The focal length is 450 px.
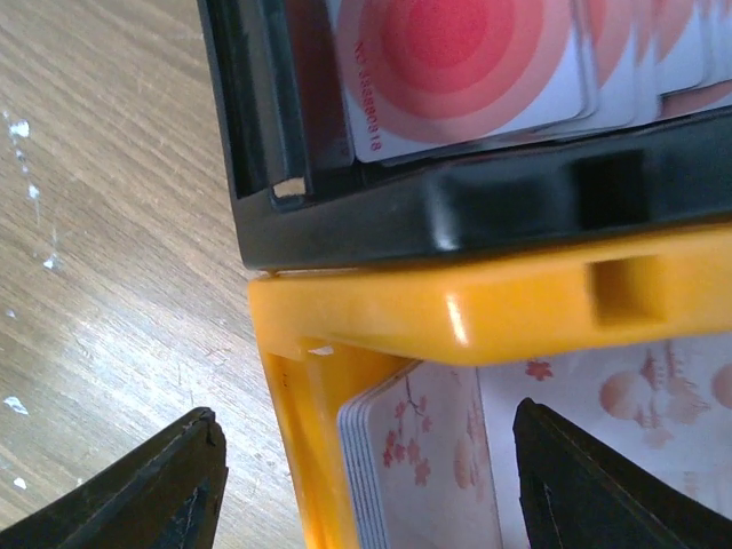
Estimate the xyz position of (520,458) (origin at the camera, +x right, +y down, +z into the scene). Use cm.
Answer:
(3.3, 3.9, 9.5)

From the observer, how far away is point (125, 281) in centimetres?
13.3

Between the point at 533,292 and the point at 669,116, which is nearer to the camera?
the point at 533,292

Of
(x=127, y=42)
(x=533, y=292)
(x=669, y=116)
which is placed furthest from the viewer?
(x=127, y=42)

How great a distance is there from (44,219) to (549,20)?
5.80 inches

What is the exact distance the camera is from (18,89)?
0.422ft

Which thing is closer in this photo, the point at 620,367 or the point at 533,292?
the point at 533,292

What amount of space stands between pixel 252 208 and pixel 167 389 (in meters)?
0.080

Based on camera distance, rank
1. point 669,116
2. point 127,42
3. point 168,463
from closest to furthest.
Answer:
point 168,463 < point 669,116 < point 127,42

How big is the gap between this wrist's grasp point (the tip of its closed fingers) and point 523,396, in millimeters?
45

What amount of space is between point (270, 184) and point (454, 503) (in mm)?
80

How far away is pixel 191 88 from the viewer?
124 millimetres

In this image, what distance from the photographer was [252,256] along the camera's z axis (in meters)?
0.088

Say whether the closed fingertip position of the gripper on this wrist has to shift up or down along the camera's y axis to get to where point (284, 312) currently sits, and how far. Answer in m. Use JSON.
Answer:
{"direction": "up", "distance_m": 0.026}

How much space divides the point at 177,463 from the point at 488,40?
0.351 ft

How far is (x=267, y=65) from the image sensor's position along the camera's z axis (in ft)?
0.264

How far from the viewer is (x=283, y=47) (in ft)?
0.261

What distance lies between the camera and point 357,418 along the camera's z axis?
0.076 m

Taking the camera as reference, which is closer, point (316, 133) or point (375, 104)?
point (316, 133)

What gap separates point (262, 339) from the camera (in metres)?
0.091

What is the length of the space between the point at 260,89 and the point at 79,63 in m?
0.080

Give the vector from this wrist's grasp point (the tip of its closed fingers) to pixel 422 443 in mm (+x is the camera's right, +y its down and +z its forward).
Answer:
(11, 1, -6)

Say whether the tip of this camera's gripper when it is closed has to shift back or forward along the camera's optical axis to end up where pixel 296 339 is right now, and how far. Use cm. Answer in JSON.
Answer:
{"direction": "back", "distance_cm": 1.7}

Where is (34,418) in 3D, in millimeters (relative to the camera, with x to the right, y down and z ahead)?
(-107, 45, 142)

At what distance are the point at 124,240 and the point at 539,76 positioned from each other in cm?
12.0

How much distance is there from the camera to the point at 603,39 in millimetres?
98

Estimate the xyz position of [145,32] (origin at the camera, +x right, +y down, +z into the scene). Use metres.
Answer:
(-0.062, -0.068, 0.123)
